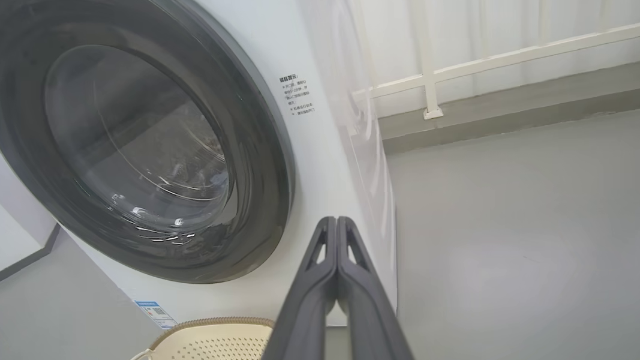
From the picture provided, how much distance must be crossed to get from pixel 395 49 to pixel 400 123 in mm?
300

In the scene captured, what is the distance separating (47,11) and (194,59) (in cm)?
17.7

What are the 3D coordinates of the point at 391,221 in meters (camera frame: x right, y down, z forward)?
(0.180, 0.106, 0.739)

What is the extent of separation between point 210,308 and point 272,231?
0.342 m

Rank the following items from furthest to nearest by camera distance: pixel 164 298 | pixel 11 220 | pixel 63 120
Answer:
pixel 11 220, pixel 164 298, pixel 63 120

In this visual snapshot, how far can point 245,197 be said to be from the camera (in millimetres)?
420

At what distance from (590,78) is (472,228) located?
0.913 m

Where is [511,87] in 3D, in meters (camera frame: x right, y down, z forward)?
(0.817, -0.397, 1.253)

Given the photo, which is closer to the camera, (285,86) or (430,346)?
(285,86)

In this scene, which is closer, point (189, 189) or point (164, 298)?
point (189, 189)

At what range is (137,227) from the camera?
528mm

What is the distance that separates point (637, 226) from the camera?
1.930 ft

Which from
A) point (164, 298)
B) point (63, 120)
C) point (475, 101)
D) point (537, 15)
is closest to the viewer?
point (63, 120)

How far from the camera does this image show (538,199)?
0.756m

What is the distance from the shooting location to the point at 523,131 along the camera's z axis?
108.4 centimetres

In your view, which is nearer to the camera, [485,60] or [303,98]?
[303,98]

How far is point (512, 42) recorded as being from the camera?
1124 millimetres

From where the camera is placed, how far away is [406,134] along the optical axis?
119.6 cm

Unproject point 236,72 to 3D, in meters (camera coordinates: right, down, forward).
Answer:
(-0.090, -0.113, 0.323)

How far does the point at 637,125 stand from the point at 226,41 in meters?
1.257

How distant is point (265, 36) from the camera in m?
0.325

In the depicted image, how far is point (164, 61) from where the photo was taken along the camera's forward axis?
347 millimetres

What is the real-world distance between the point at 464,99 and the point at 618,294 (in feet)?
3.299
